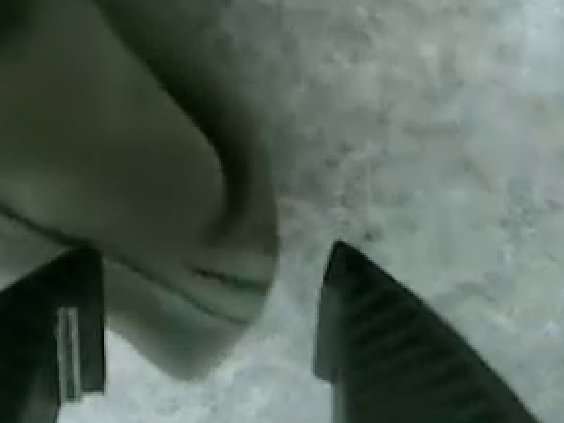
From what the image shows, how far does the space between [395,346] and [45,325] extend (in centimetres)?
4.2

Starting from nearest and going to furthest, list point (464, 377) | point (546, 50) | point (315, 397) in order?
point (464, 377) < point (546, 50) < point (315, 397)

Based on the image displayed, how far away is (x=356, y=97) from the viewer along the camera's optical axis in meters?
0.127

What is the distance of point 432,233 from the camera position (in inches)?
5.70

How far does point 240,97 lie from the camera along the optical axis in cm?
12.3

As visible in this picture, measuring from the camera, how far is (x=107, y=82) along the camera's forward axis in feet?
0.349

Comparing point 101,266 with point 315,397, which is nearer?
point 101,266

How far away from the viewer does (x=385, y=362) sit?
0.110m

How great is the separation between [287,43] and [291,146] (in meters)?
0.016

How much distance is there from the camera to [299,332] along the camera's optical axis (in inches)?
5.93

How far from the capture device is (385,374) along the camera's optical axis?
0.355 ft

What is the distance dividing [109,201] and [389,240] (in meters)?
0.046

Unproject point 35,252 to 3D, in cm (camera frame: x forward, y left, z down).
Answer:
(12.7, 3.4, 0.6)

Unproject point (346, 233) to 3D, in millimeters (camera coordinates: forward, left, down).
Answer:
(141, -9, 3)

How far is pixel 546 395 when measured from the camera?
0.172m

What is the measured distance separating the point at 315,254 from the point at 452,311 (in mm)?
27

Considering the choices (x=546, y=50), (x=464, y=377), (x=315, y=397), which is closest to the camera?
(x=464, y=377)

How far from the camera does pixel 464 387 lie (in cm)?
10.8

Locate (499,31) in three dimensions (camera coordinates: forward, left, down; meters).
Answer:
(0.126, -0.029, -0.024)

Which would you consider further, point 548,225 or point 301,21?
point 548,225

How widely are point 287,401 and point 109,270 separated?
0.046 metres

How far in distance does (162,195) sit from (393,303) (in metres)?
0.033
